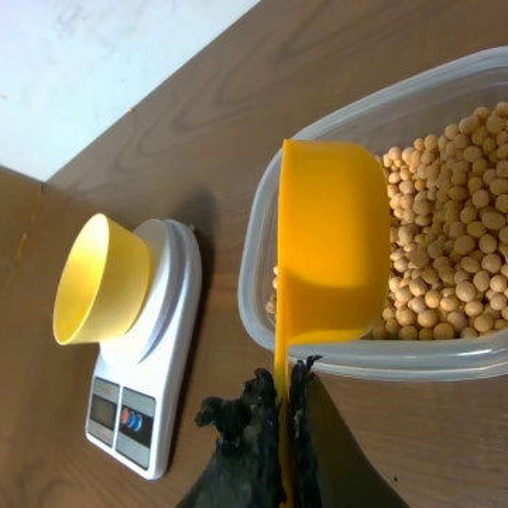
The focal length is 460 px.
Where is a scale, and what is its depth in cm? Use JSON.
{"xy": [138, 371], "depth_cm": 39.7}
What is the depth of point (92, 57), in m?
0.643
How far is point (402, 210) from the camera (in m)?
0.214
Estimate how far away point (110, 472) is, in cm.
42.9
